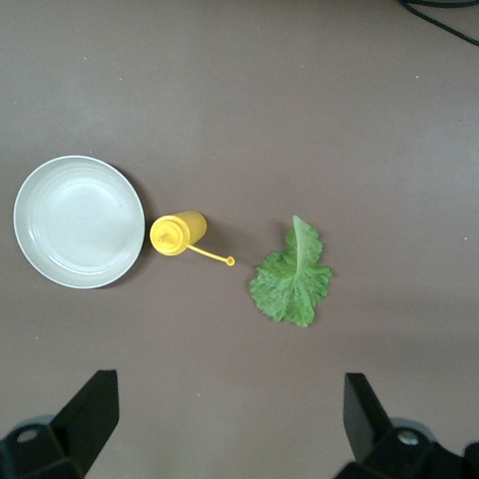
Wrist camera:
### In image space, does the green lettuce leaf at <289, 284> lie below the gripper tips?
no

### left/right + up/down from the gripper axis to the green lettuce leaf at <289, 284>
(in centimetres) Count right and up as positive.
(6.0, -5.4)

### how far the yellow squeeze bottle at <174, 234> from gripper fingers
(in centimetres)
30.0

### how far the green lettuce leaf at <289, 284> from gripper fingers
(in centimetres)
41.9

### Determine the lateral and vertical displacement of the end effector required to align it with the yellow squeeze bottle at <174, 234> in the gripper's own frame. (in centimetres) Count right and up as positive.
(-8.5, 3.5)

